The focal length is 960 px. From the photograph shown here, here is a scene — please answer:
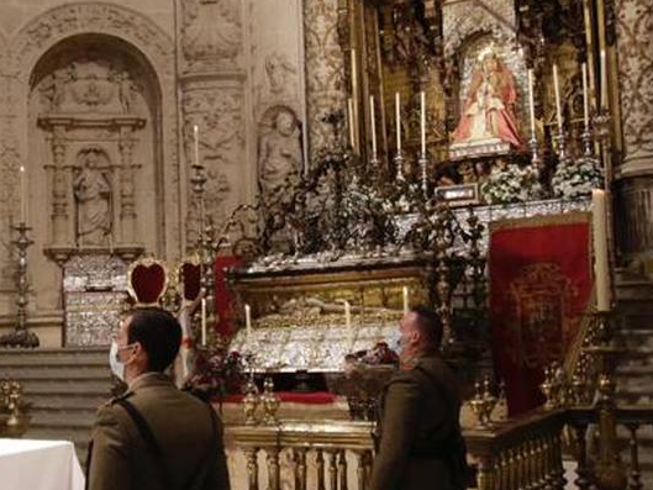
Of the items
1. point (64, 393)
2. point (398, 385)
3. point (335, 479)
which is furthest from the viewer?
point (64, 393)

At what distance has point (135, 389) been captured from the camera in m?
2.59

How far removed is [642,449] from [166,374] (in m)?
5.77

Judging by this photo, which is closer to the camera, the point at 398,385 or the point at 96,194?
the point at 398,385

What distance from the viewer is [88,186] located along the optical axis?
13804mm

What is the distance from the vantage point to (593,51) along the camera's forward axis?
42.3 feet

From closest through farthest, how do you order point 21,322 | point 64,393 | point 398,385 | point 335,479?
point 398,385, point 335,479, point 64,393, point 21,322

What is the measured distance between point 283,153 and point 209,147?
42.2 inches

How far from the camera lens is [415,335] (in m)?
3.94

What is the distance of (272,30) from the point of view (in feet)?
47.0

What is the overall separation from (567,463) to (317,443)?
3708mm

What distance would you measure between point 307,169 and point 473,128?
2.27m

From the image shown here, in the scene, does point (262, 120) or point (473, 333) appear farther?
point (262, 120)

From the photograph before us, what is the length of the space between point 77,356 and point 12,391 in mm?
4757

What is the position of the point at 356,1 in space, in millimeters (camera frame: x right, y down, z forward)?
(373, -3505, 14173)

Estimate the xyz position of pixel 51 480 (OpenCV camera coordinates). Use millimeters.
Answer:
(-1163, 1000, 3892)

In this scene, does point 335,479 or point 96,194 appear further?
point 96,194

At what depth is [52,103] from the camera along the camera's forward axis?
13.9 meters

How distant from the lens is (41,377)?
10662mm

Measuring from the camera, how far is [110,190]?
13.9m

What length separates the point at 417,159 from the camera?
13678 mm

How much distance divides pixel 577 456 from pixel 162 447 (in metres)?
3.93

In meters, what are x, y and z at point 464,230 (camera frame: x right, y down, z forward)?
(1.56, -0.16, 11.60)
